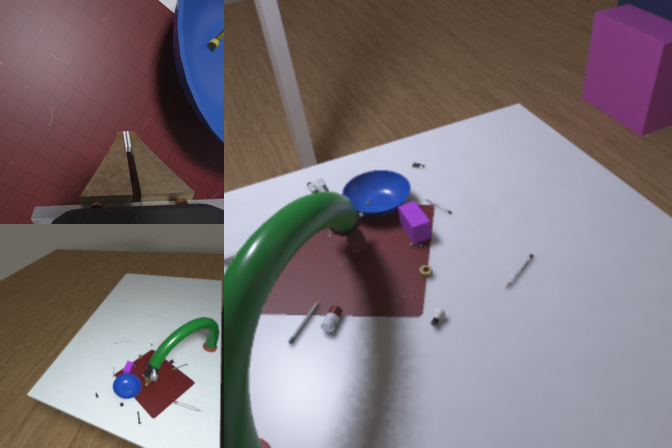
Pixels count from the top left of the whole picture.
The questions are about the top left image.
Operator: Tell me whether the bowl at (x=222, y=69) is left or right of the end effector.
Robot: right
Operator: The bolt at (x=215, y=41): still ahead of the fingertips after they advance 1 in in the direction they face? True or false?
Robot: true
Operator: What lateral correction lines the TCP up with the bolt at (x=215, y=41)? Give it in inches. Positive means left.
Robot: -3.0
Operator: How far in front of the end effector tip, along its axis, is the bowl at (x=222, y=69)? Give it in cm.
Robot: 5.1
